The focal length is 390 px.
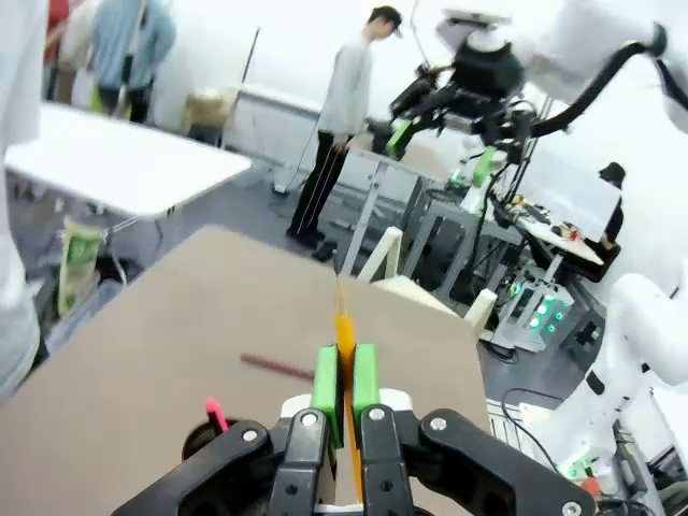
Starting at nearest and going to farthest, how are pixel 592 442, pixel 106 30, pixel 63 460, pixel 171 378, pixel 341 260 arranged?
pixel 63 460
pixel 171 378
pixel 592 442
pixel 106 30
pixel 341 260

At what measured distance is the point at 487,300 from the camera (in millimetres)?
1030

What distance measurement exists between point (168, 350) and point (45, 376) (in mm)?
173

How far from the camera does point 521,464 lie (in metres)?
0.080

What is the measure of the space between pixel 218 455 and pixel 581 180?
2.651 m

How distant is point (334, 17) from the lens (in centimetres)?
332.7

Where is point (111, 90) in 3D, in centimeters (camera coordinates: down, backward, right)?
(-116.0, -208.7, -155.3)

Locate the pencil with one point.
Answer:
(344, 334)

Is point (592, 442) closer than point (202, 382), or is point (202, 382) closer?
point (202, 382)

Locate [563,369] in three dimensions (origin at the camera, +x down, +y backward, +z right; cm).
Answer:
(78.7, -256.1, 165.7)

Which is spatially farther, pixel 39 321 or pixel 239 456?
pixel 39 321

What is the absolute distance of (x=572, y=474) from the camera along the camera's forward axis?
1.974ft

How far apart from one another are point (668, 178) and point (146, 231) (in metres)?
4.422

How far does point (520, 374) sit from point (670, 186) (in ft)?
7.689

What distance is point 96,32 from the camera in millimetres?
1854

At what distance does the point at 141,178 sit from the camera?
0.894m

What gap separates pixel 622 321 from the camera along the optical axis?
1.852ft

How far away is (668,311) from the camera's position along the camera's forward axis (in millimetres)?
485
